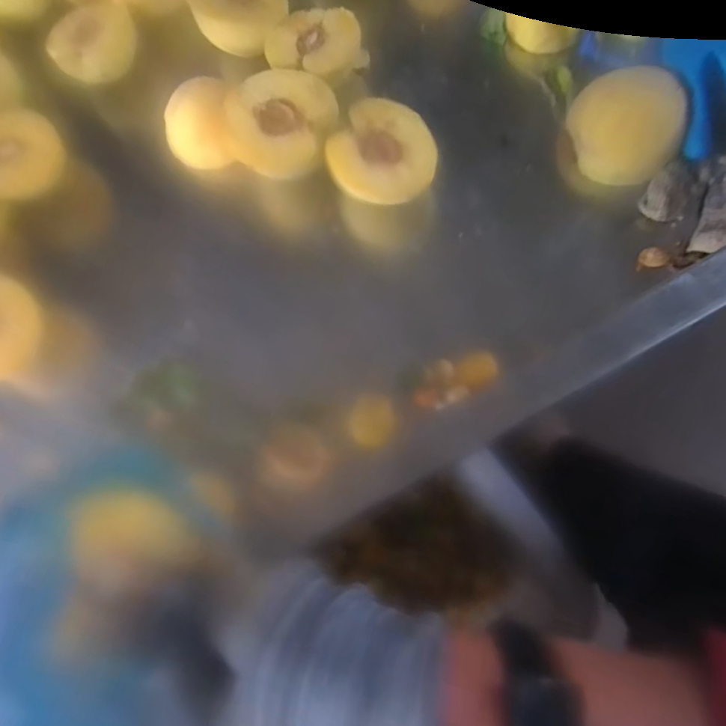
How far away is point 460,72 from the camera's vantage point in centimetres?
37.0

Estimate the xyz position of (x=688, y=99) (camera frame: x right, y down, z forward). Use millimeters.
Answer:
(199, -161, 311)

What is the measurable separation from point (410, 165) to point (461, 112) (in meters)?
0.077

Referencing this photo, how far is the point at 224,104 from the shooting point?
337 millimetres

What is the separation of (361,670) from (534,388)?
5.97 inches

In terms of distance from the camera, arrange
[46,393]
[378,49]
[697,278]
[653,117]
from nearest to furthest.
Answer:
1. [697,278]
2. [653,117]
3. [46,393]
4. [378,49]

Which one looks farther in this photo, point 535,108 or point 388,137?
point 535,108

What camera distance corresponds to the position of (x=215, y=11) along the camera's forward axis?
0.360 m

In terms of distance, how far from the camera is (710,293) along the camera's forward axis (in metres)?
0.264

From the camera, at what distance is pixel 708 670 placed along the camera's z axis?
0.181m

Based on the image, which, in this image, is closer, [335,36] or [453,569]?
[335,36]

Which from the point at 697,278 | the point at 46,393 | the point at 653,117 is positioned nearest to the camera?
the point at 697,278

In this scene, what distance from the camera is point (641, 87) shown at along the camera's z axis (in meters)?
0.310

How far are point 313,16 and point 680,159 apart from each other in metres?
0.269

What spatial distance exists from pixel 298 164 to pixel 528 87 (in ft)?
0.580

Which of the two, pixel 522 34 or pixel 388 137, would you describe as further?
pixel 522 34

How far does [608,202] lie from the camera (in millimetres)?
341

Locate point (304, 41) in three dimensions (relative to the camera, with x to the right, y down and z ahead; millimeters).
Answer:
(-41, -225, 357)

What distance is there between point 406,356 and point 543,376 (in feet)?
0.302

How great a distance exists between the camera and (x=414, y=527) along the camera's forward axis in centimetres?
60.6

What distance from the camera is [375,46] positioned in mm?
385

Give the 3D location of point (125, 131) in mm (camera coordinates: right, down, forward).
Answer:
(-198, -193, 425)

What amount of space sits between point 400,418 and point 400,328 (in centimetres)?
6.0
